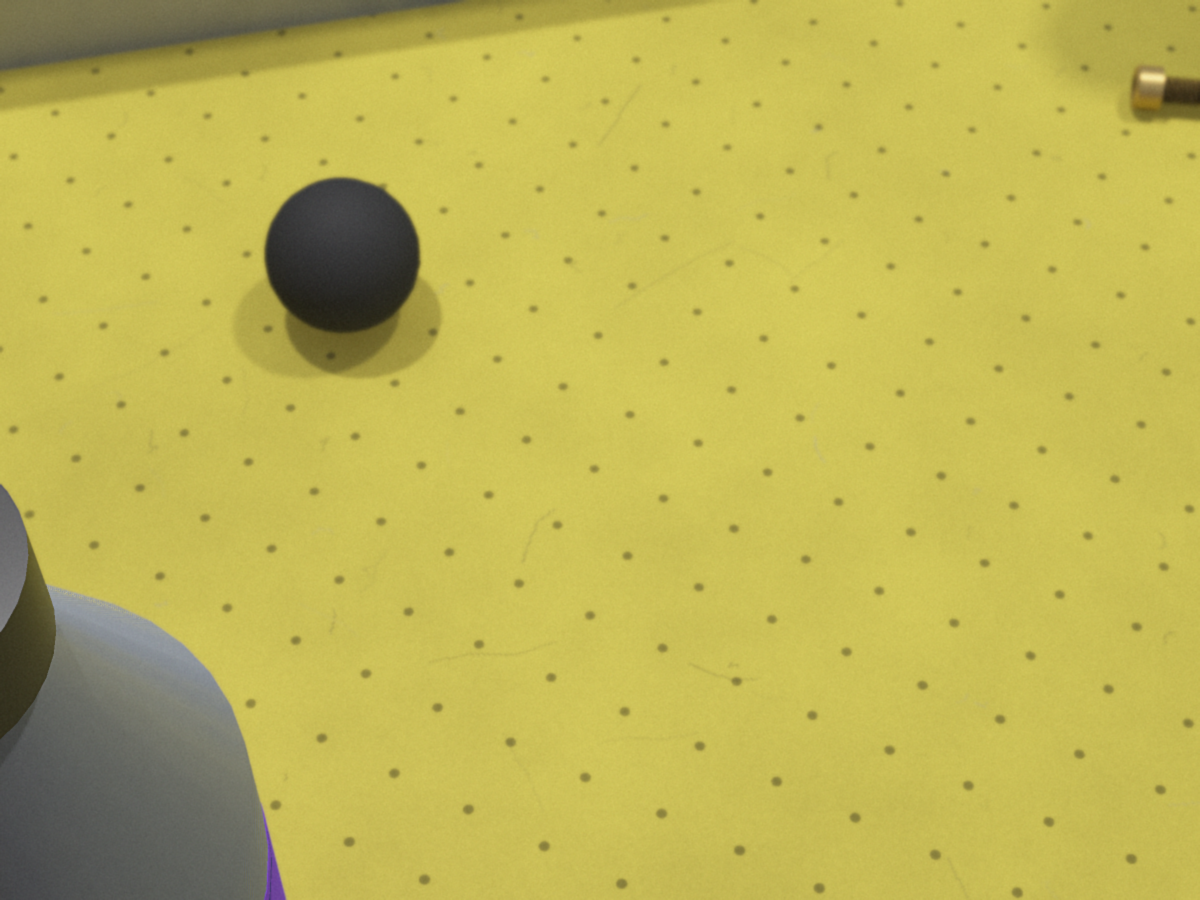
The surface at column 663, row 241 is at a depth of 431 mm.
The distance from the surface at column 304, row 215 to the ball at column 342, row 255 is 11 mm.
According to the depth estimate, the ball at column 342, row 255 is 394 mm from the camera.
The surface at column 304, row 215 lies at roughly 397 mm from the camera.
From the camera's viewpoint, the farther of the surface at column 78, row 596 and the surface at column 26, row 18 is the surface at column 26, row 18.
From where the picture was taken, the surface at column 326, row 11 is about 466 mm away.
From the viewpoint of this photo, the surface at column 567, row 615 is 379 mm away.
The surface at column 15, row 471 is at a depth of 397 mm.
